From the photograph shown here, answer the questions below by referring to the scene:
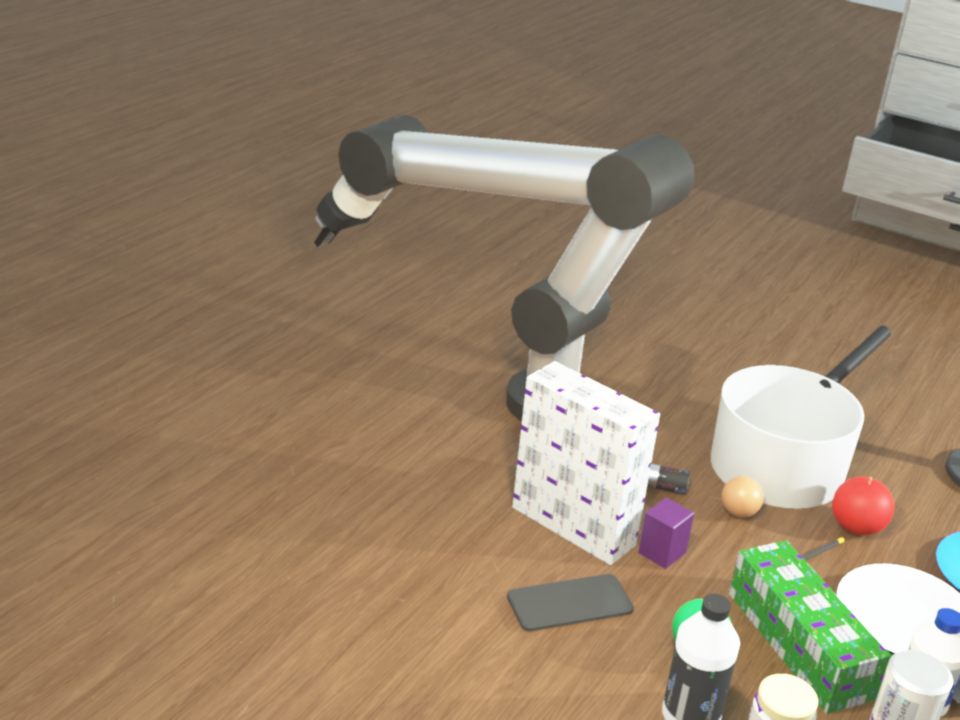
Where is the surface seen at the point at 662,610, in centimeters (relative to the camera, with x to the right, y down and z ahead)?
(22.8, 31.3, 156.1)

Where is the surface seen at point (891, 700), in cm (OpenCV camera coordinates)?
(43.9, 36.3, 133.5)

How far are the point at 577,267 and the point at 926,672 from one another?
71.0 cm

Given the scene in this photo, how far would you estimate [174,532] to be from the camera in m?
1.618

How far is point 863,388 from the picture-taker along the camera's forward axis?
2058mm

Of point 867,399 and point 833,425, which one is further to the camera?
point 867,399

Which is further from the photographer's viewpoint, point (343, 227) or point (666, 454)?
point (343, 227)

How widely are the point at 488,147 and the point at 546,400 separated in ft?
1.369

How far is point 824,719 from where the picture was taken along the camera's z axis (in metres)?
1.426

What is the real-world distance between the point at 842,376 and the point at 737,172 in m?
1.063

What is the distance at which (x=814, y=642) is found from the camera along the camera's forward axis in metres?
1.435

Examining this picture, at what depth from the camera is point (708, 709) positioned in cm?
137.0

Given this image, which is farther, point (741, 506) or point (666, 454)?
point (666, 454)

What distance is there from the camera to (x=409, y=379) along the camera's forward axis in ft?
6.484

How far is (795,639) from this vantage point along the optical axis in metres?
1.470

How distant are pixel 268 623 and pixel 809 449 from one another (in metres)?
0.759

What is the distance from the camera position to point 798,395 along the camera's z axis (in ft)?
6.186
